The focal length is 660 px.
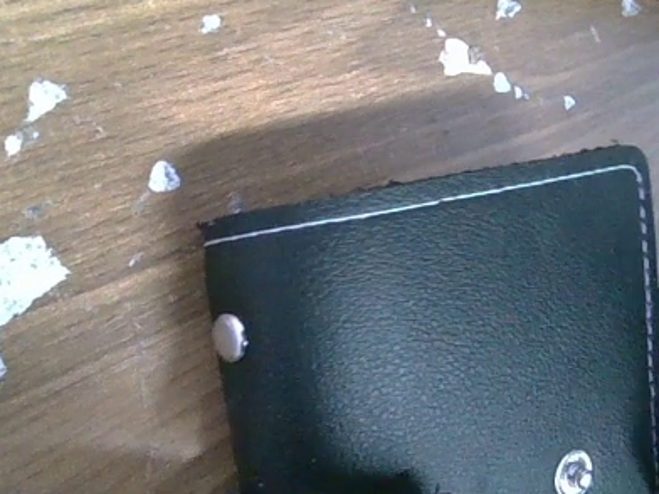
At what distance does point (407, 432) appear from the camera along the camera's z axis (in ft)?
0.306

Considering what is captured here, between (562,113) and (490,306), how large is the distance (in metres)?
0.070

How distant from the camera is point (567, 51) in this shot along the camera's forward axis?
0.502ft

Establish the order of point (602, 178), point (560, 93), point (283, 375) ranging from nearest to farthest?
1. point (283, 375)
2. point (602, 178)
3. point (560, 93)

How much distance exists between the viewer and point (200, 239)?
9.6 centimetres

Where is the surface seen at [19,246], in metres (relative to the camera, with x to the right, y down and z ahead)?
(-0.039, 0.000, 0.082)

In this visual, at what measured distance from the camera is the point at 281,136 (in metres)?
0.106

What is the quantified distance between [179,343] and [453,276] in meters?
0.041

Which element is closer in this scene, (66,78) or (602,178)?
(66,78)

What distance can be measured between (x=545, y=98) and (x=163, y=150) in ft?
0.297

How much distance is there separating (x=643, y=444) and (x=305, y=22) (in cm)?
9.4

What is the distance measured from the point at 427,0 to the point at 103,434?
9.5cm

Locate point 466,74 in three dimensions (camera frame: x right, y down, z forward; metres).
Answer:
(0.027, -0.034, 0.132)

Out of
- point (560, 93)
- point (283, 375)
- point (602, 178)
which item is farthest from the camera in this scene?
point (560, 93)

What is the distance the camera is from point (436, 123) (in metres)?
0.126

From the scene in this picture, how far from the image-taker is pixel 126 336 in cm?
8.9

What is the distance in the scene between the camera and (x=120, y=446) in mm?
87

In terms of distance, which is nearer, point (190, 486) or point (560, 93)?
point (190, 486)

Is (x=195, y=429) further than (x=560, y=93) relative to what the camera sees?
No

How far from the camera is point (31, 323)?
8.2 centimetres

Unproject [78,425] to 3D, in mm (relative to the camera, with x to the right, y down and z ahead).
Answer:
(-33, 23, 84)

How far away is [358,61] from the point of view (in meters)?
0.116

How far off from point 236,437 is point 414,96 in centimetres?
7.0
